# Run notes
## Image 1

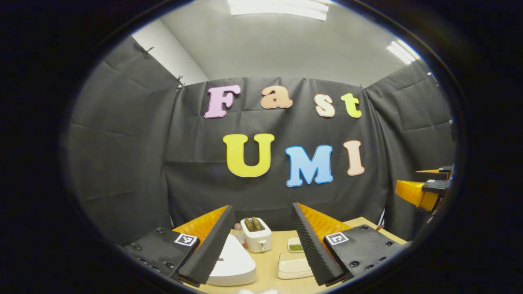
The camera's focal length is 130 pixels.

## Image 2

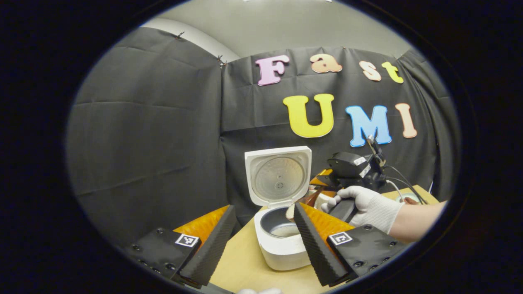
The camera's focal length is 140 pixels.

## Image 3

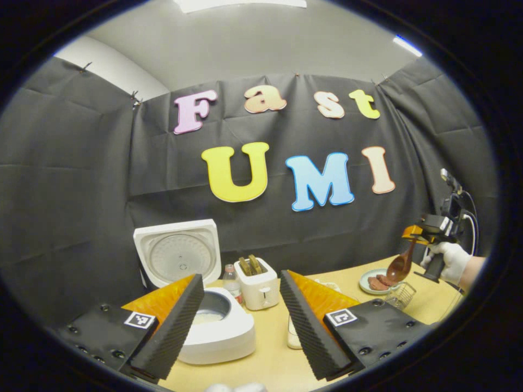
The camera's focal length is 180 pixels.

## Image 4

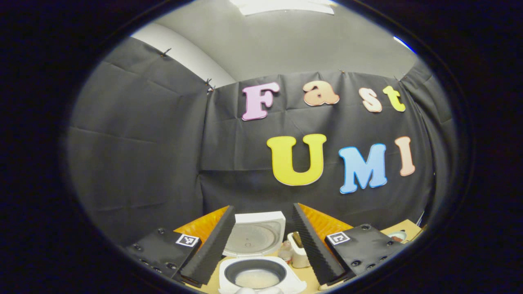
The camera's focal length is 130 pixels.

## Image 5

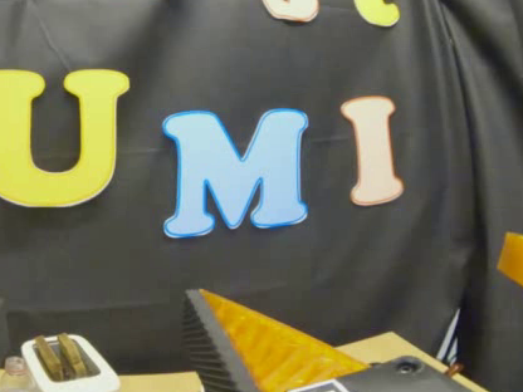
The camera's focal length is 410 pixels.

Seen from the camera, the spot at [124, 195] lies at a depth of 27 inches.
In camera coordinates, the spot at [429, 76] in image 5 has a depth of 39 inches.
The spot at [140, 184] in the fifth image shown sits 28 inches from the camera.
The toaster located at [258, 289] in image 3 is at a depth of 21 inches.
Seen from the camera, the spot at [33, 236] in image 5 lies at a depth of 25 inches.
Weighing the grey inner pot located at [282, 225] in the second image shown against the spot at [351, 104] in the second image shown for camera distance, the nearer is the grey inner pot located at [282, 225] in the second image shown.
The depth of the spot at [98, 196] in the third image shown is 24 inches.
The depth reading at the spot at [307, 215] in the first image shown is 4 inches.
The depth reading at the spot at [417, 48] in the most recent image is 38 inches.
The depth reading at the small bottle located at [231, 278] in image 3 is 23 inches.
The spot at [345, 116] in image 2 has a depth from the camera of 30 inches.
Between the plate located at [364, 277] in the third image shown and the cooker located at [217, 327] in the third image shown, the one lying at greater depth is the plate.
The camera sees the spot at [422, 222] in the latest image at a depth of 41 inches.
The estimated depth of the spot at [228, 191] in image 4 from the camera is 33 inches.
